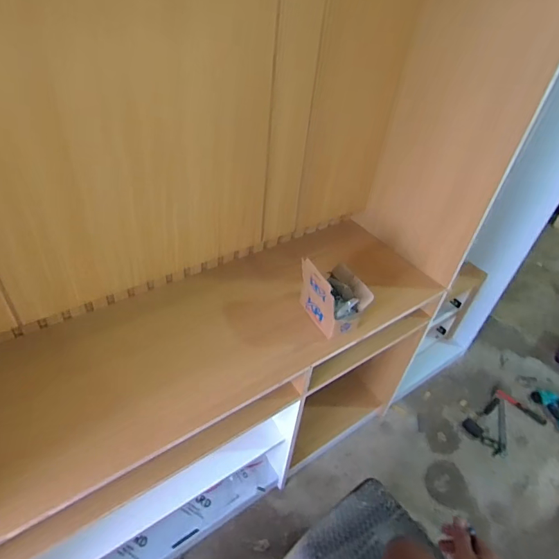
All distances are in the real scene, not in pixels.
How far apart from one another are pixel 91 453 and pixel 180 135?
83.6cm

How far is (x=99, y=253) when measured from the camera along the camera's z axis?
38.25 inches

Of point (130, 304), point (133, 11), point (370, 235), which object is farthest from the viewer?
point (370, 235)

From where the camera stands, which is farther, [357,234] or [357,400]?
[357,400]

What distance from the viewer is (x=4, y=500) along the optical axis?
0.889m

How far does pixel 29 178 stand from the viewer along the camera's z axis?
762 mm

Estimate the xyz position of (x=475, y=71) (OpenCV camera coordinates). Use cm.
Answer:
(55.1, -58.7, 107.7)

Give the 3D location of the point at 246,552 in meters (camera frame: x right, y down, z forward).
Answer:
(-0.126, 1.020, 1.523)

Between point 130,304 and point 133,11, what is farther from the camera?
point 130,304

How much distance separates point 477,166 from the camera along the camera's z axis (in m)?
1.166

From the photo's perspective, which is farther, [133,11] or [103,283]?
[103,283]

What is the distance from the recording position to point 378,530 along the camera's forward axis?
1.076 m

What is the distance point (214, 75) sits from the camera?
84.9 cm

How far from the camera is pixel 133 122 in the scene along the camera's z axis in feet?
2.714

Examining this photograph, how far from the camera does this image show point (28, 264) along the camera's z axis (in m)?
0.878

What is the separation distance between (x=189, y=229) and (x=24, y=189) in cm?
41.9

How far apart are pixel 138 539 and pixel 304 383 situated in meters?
0.914

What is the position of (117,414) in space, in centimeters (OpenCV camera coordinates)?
(-44.9, 36.8, 108.6)

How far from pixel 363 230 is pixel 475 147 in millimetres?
545

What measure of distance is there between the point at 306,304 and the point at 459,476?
120.4 centimetres

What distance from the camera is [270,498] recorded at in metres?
1.638

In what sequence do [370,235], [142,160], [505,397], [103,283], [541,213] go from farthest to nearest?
[505,397]
[541,213]
[370,235]
[103,283]
[142,160]

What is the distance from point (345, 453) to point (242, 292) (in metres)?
0.988
